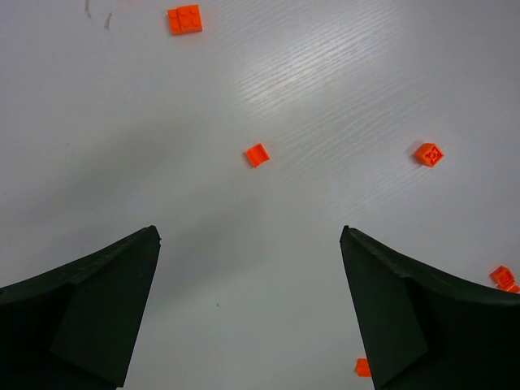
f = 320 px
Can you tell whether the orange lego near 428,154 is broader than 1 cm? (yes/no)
yes
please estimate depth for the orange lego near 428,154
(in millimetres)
290 mm
